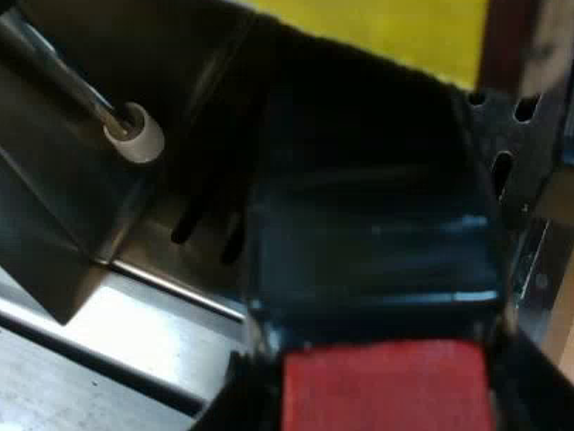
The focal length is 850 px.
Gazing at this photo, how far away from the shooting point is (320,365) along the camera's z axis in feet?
0.29

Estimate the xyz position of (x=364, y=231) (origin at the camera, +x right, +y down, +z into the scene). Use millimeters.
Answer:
(9, 2, 95)

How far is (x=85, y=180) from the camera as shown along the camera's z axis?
0.775 feet

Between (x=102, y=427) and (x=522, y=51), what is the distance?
0.647 feet

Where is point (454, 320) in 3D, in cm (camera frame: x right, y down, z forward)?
(1.8, 1.1, 9.1)

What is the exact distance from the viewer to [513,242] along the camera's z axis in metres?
0.24

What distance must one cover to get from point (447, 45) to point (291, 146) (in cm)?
3.8

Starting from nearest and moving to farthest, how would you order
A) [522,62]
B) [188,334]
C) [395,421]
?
[522,62]
[395,421]
[188,334]

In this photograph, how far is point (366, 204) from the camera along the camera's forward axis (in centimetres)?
9.6

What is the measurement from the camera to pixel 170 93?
26.1cm

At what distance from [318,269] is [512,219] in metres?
0.17

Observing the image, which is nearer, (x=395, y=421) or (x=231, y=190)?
(x=395, y=421)

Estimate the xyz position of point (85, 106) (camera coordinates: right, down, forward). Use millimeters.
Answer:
(-50, -27, 218)

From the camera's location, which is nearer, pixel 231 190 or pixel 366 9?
pixel 366 9

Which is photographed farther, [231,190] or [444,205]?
[231,190]

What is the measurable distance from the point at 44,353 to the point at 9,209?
0.176 feet

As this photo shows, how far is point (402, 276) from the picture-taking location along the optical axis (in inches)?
3.59

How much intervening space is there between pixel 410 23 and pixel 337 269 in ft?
0.11

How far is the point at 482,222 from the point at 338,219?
0.02 meters

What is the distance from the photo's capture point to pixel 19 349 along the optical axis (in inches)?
9.86

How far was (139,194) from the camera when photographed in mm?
259

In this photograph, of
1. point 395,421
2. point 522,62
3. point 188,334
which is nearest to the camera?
point 522,62

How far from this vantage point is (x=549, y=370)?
0.317 ft
